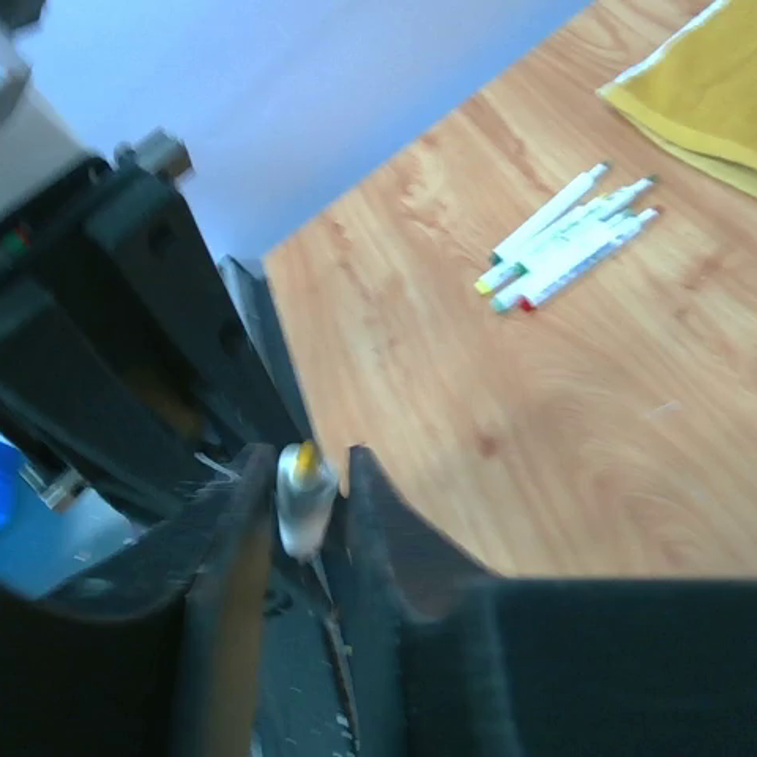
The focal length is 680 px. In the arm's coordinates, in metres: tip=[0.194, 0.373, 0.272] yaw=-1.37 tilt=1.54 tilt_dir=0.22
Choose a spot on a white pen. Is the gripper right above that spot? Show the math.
White pen: pixel (578, 188)
Where the gripper would land: (627, 703)
Gap right in the image ≈ 0.054 m (as if seen from straight overhead; perspective puts the point's pixel left of the landing spot)
Gap up in the image ≈ 0.336 m
Image right, in the arm's axes = (cos(yaw), sin(yaw)) = (cos(-1.37), sin(-1.37)) = (0.199, -0.980)
Image up, in the arm's axes = (-sin(yaw), cos(yaw)) = (0.980, 0.199)
Move = gap right × image right + gap up × image up = 0.054 × (0.199, -0.980) + 0.336 × (0.980, 0.199) = (0.340, 0.014) m
New position = tip + move = (0.194, 0.373) + (0.340, 0.014) = (0.534, 0.387) m
Distance to move = √(0.340² + 0.014²) = 0.340 m
Lined up (within 0.02 m)? 0.340 ≥ 0.02, so no
